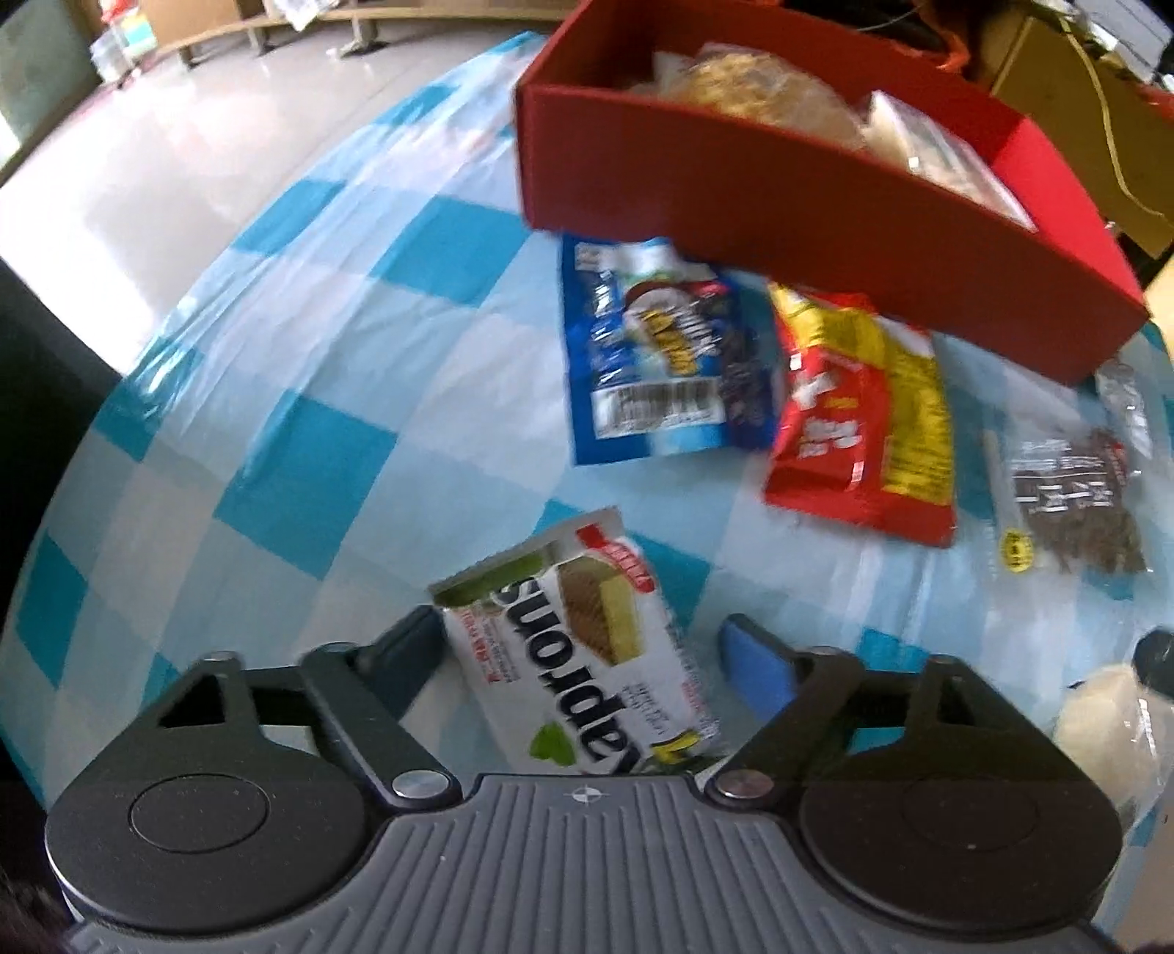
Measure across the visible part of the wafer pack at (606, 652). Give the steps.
Actual size ≈ 5.4 cm
Endpoints: (483, 709), (674, 622)
Apparent size = √((674 − 483)² + (709 − 622)²) = 210 px
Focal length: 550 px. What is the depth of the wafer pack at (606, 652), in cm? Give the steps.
Depth = focal length × actual size / apparent size = 550 × 5.4 / 210 = 14.1 cm
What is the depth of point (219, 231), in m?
0.60
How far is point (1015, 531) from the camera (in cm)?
16.9
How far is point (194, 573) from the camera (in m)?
0.16
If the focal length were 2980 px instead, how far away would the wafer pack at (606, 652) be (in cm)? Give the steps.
Depth = focal length × actual size / apparent size = 2980 × 5.4 / 210 = 76.6 cm
